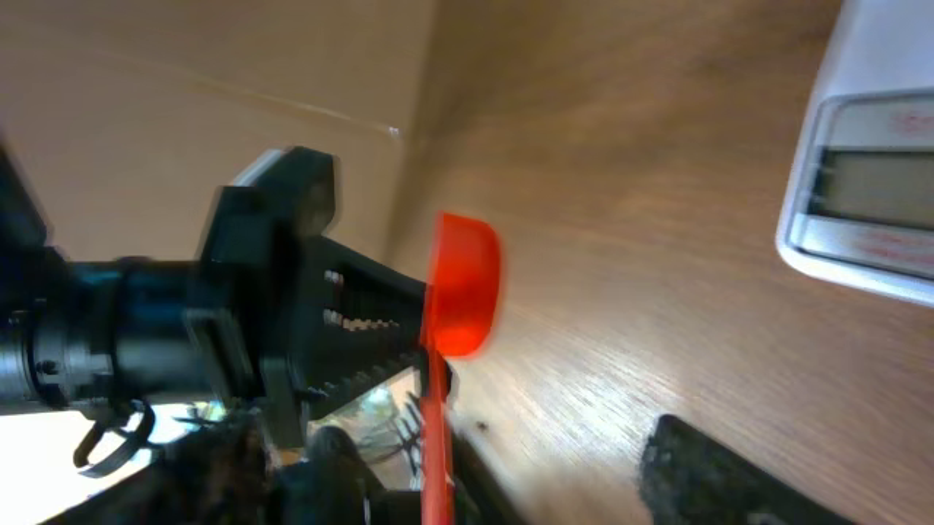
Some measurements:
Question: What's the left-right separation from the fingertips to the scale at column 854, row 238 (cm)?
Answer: right by 13.3

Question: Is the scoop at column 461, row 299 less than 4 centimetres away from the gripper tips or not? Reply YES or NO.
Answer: NO

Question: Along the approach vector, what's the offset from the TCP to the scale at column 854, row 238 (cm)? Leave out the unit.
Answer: 7.8

